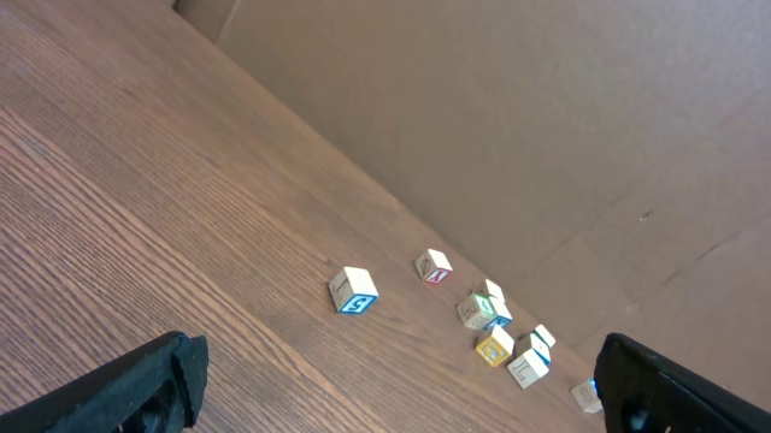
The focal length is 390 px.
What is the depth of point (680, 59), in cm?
49.2
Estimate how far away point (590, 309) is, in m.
0.629
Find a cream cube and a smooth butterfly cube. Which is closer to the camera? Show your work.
Cream cube: pixel (352, 286), depth: about 34.6 cm
Smooth butterfly cube: pixel (496, 342), depth: about 44.4 cm
Compare the depths: 34.6 < 44.4
Answer: cream cube
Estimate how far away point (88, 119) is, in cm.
33.7
